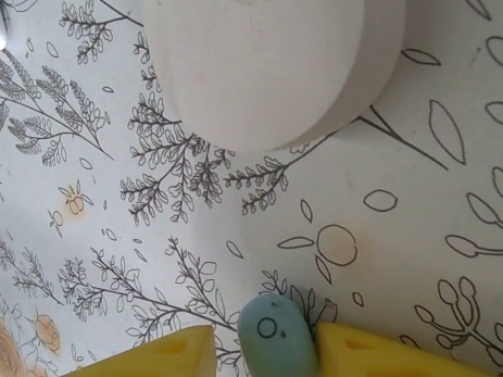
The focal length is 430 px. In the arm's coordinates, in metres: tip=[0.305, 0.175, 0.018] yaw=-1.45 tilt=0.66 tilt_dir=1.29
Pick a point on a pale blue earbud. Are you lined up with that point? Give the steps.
Pale blue earbud: at (278, 348)
Where the gripper would land if lowered straight down: (266, 344)
Offset right in the image ~ 0.004 m
Offset up in the image ~ 0.002 m
Image right, in the arm's axes = (cos(yaw), sin(yaw)) = (cos(-1.45), sin(-1.45)) = (0.121, -0.993)
Image up, in the arm's axes = (-sin(yaw), cos(yaw)) = (0.993, 0.121)
Move = offset right * image right + offset up * image up = 0.004 * (0.121, -0.993) + 0.002 * (0.993, 0.121) = (0.002, -0.004) m
Goal = tip + move = (0.305, 0.175) + (0.002, -0.004) = (0.307, 0.171) m
Distance to move = sqrt(0.002**2 + (-0.004)**2) = 0.004 m
Lined up (within 0.02 m)? 0.004 < 0.02, so yes
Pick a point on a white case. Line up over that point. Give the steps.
White case: at (258, 21)
Where the gripper would land if lowered straight down: (266, 344)
Offset right in the image ~ 0.013 m
Offset up in the image ~ 0.063 m
Image right, in the arm's axes = (cos(yaw), sin(yaw)) = (cos(-1.45), sin(-1.45)) = (0.121, -0.993)
Image up, in the arm's axes = (-sin(yaw), cos(yaw)) = (0.993, 0.121)
Move = offset right * image right + offset up * image up = 0.013 * (0.121, -0.993) + 0.063 * (0.993, 0.121) = (0.064, -0.005) m
Goal = tip + move = (0.305, 0.175) + (0.064, -0.005) = (0.369, 0.170) m
Distance to move = sqrt(0.064**2 + (-0.005)**2) = 0.064 m
Lined up before moving (within 0.02 m)? 0.064 >= 0.02, so no
